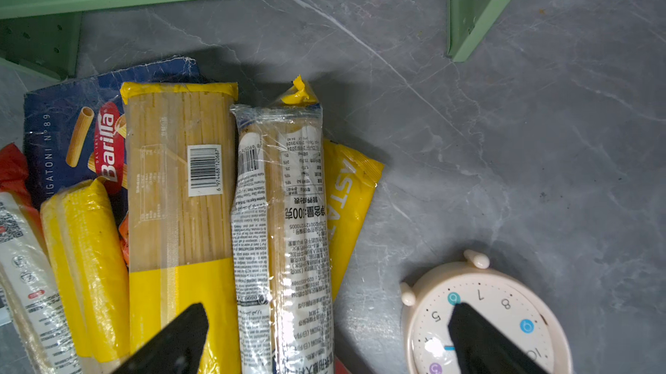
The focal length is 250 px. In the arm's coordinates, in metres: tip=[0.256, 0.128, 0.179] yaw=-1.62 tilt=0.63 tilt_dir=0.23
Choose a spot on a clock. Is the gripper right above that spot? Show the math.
Clock: at (494, 286)
Going straight down, the gripper lands at: (354, 249)
Error right in the picture ~ 0.117 m
Error up in the picture ~ -0.024 m
Picture right, in the arm's axes = (cos(yaw), sin(yaw)) = (cos(-1.62), sin(-1.62)) = (-0.049, -0.999)
Picture up, in the arm's axes = (-sin(yaw), cos(yaw)) = (0.999, -0.049)
Move = error right * picture right + error up * picture up = 0.117 * (-0.049, -0.999) + (-0.024) * (0.999, -0.049) = (-0.030, -0.116) m
New position = tip + move = (0.256, 0.128) + (-0.030, -0.116) = (0.226, 0.012) m
Distance to move = sqrt((-0.030)**2 + (-0.116)**2) = 0.120 m
Lined up (within 0.02 m)? 0.120 >= 0.02, so no
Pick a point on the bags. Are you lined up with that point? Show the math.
Bags: at (182, 190)
Going straight down, the gripper lands at: (354, 249)
Error right in the picture ~ -0.123 m
Error up in the picture ~ 0.052 m
Picture right, in the arm's axes = (cos(yaw), sin(yaw)) = (cos(-1.62), sin(-1.62)) = (-0.049, -0.999)
Picture up, in the arm's axes = (-sin(yaw), cos(yaw)) = (0.999, -0.049)
Move = error right * picture right + error up * picture up = -0.123 * (-0.049, -0.999) + 0.052 * (0.999, -0.049) = (0.058, 0.120) m
New position = tip + move = (0.256, 0.128) + (0.058, 0.120) = (0.314, 0.248) m
Distance to move = sqrt(0.058**2 + 0.120**2) = 0.133 m
Lined up (within 0.02 m)? 0.133 >= 0.02, so no
